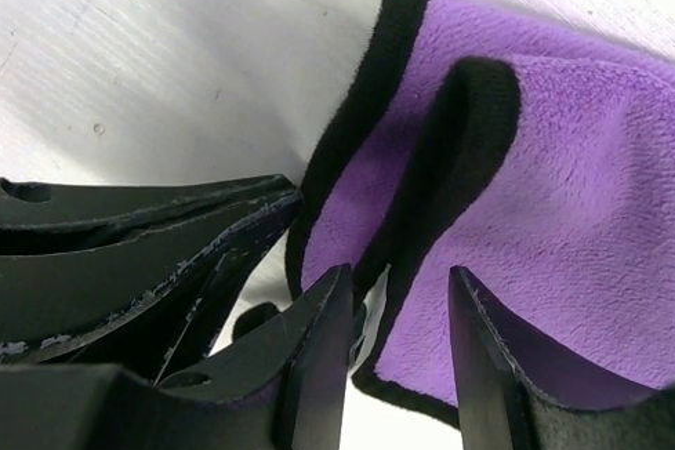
Is the separation between the purple towel seen at (643, 207) and the tool tip below 6 inches?
Answer:
yes
